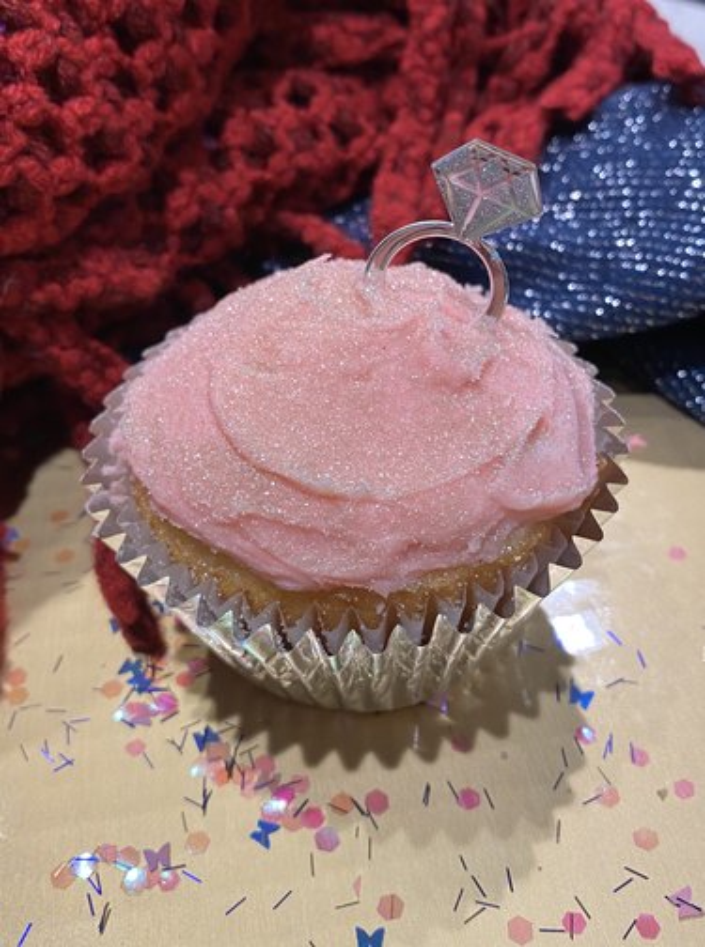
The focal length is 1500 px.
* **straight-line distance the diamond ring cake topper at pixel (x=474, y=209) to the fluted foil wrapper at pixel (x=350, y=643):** 62mm
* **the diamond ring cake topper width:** 19mm
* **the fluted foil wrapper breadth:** 61mm
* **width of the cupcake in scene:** 73mm
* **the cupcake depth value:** 200mm
